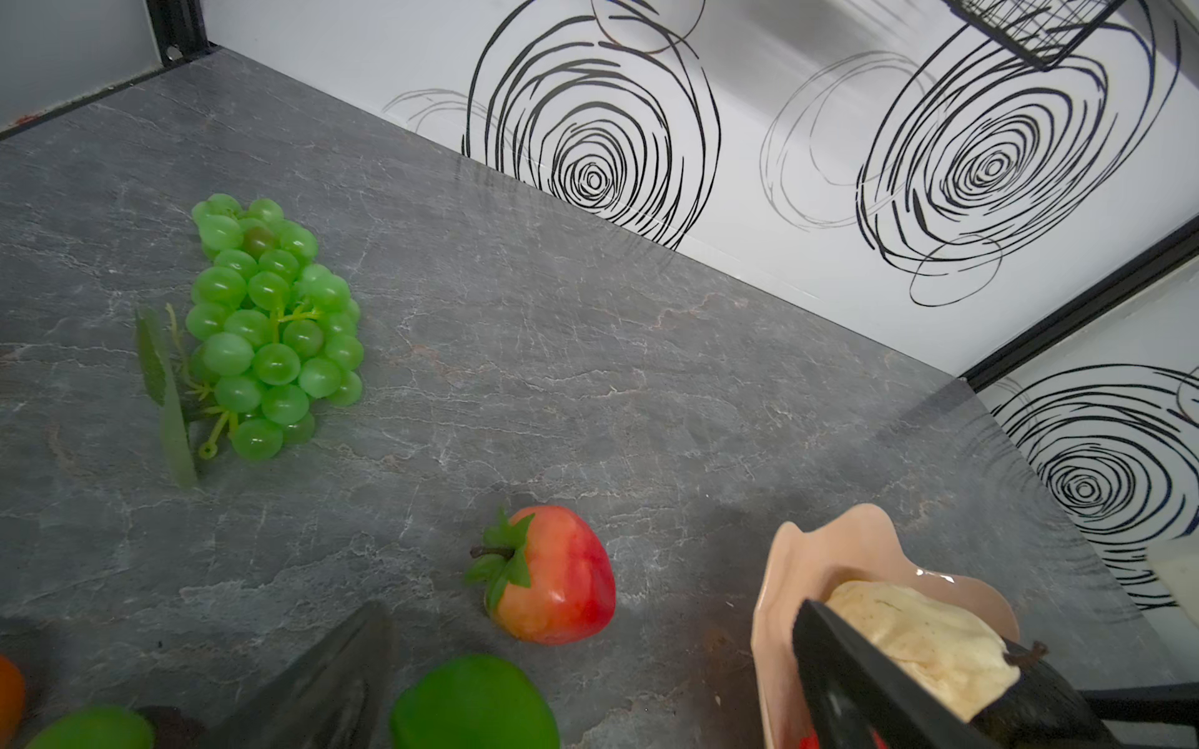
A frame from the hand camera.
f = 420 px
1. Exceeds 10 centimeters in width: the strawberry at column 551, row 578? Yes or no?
no
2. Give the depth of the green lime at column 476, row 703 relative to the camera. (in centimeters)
15.6 centimeters
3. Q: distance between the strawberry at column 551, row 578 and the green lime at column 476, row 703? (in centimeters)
5.0 centimeters
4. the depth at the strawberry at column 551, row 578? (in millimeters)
189 millimeters
